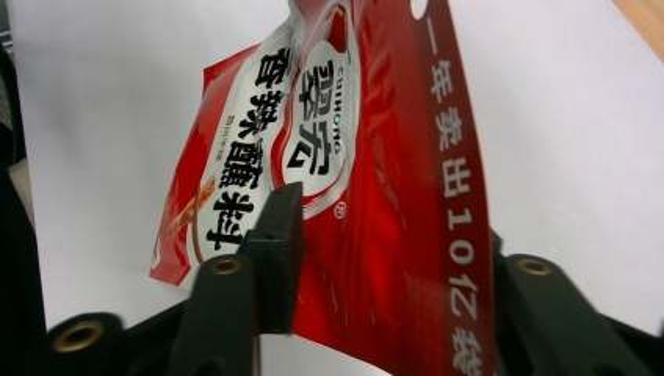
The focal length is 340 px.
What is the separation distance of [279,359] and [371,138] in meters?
0.16

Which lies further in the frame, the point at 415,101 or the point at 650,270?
the point at 650,270

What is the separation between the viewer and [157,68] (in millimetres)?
269

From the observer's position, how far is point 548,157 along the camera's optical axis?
253 mm

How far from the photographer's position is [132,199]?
9.27 inches

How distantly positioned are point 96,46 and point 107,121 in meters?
0.07

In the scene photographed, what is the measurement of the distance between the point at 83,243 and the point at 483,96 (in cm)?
30.9

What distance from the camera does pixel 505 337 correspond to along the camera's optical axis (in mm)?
66

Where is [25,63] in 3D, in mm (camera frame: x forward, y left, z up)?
(268, 242, 98)

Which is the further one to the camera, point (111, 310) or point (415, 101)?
point (111, 310)

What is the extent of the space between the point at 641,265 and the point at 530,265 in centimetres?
23.6

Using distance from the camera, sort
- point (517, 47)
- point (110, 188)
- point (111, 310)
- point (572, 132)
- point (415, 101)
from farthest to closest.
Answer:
1. point (517, 47)
2. point (572, 132)
3. point (110, 188)
4. point (111, 310)
5. point (415, 101)

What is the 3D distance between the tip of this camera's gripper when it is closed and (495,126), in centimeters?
19.6

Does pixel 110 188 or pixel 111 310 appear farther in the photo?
pixel 110 188

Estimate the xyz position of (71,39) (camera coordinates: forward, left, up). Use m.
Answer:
(0.277, 0.213, 0.121)

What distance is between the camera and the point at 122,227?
0.752ft

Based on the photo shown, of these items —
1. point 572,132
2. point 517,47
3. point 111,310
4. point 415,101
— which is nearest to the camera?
point 415,101

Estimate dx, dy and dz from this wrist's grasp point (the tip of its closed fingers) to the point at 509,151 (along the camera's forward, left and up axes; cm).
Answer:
(14.1, -12.5, 3.4)

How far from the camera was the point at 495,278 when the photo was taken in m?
0.07

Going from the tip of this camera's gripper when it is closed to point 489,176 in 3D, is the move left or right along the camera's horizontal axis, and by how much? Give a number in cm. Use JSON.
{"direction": "right", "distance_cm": 10.6}

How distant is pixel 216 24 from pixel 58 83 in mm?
131

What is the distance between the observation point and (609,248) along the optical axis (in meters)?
0.23

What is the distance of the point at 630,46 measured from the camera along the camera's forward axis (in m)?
0.29

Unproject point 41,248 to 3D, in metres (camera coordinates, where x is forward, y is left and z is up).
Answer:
(0.224, 0.192, -0.040)

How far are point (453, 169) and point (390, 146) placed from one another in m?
0.02

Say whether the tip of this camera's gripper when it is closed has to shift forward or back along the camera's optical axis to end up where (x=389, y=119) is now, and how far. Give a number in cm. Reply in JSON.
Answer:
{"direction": "back", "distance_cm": 2.4}

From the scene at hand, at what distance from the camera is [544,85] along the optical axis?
27.3cm
